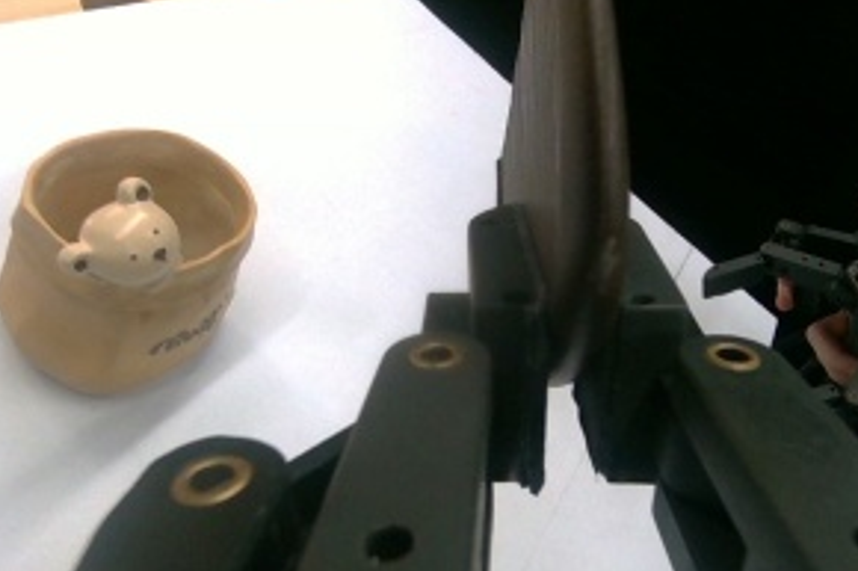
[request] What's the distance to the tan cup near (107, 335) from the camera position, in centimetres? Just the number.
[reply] 23.0
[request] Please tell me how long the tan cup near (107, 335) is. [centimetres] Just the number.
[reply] 10.5
